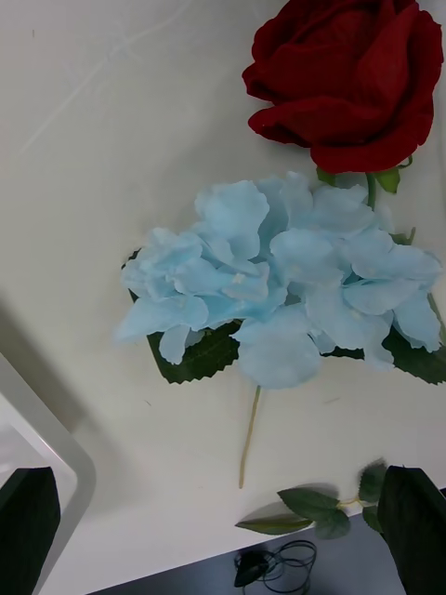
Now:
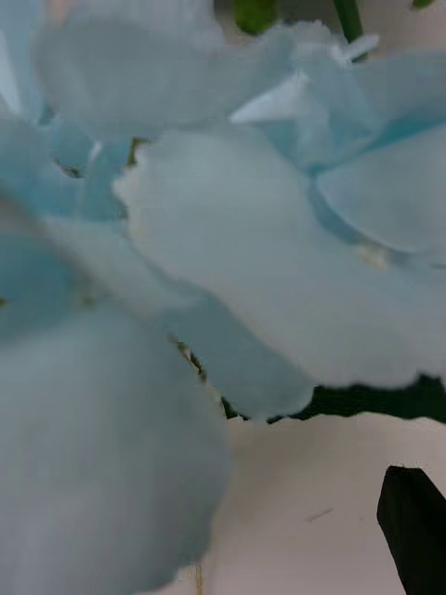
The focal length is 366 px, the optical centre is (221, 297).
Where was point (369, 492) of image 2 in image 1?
[360, 391]
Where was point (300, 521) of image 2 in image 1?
[320, 403]
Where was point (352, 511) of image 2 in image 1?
[349, 400]
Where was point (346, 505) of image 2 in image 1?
[346, 397]
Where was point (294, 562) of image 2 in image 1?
[314, 425]
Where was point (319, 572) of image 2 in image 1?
[327, 431]
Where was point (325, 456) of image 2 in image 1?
[337, 370]
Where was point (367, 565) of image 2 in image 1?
[355, 430]
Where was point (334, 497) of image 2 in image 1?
[339, 392]
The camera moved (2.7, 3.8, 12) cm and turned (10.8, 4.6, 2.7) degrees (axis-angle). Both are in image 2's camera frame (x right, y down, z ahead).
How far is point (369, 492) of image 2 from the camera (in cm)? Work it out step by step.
Same point in image 1: (360, 391)
Lens distortion: small
Corrected for the turn = (360, 391) rotated by (-10.8, -4.6, -2.7) degrees = (341, 459)
Parallax in y = 459 - 492 = -33 px
Pixels from centre = 459 - 297 = 162 px
Depth = (focal length * move down - pixels from centre * move ahead) / parallax = (366 * 3.8 - 162 * 12) / (-33) = (1390.8 - 1944) / (-33) = -553.2 / (-33) = 16.8 cm
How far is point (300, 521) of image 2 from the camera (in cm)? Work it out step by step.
Same point in image 1: (320, 403)
Lens distortion: small
Corrected for the turn = (320, 403) rotated by (-10.8, -4.6, -2.7) degrees = (302, 476)
Parallax in y = 476 - 521 = -45 px
Pixels from centre = 476 - 297 = 179 px
Depth = (focal length * move down - pixels from centre * move ahead) / parallax = (366 * 3.8 - 179 * 12) / (-45) = (1390.8 - 2148) / (-45) = -757.2 / (-45) = 16.8 cm
